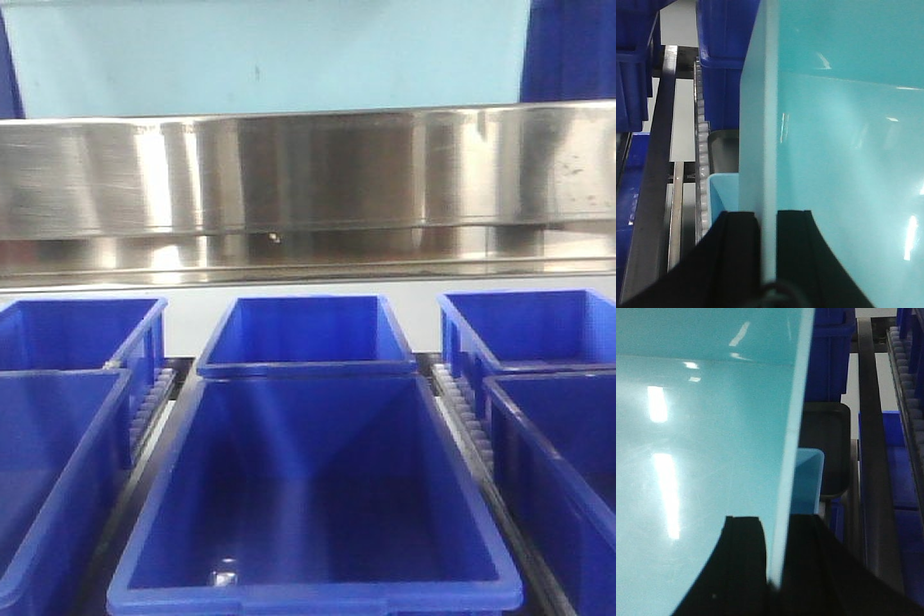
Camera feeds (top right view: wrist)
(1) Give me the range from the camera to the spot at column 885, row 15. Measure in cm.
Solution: I'd say 21.8 centimetres.
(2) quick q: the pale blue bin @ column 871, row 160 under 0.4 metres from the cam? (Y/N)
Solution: Y
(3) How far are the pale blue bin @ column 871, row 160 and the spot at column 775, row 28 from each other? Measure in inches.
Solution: I'd say 4.9 inches.
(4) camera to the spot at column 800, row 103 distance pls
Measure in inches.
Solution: The camera is 9.2 inches from the spot at column 800, row 103.
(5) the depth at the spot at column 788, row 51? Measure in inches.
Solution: About 8.9 inches from the camera.
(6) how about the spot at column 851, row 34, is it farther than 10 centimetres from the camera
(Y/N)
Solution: Y
